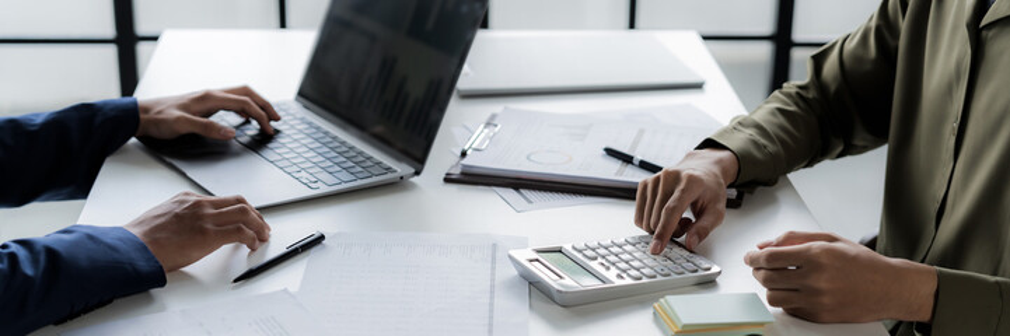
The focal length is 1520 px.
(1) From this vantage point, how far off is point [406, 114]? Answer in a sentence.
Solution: It's about 1.62 meters away.
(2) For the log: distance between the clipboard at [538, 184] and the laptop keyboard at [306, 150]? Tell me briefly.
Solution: Roughly 0.27 meters.
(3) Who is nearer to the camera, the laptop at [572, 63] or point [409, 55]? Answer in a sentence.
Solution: It's point [409, 55].
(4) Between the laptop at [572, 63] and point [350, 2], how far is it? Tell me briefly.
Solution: About 0.38 meters, straight-line.
